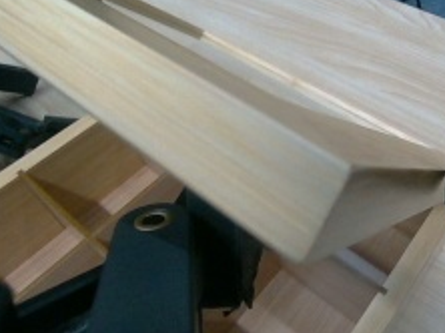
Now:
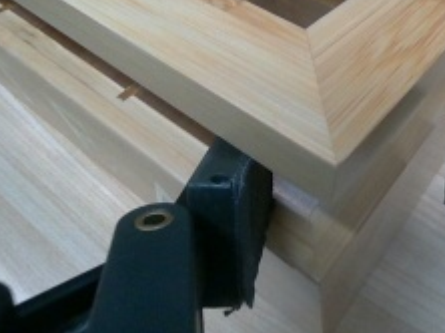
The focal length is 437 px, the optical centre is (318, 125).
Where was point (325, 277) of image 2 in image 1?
out of view
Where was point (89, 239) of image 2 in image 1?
out of view
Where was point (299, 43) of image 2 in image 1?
out of view
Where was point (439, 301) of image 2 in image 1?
out of view
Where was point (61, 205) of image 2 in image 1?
out of view
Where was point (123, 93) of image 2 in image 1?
out of view
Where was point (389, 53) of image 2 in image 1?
out of view
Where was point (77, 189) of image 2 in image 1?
out of view
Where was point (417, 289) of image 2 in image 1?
out of view
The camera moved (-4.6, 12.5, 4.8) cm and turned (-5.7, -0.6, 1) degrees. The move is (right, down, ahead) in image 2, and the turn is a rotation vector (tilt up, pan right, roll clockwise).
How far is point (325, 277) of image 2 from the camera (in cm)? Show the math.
Match in image 1: out of view, so can't triangulate
Depth by eye ≈ 9.3 cm
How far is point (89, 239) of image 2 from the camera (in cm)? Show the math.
Match in image 1: out of view, so can't triangulate
Depth by eye ≈ 18.1 cm
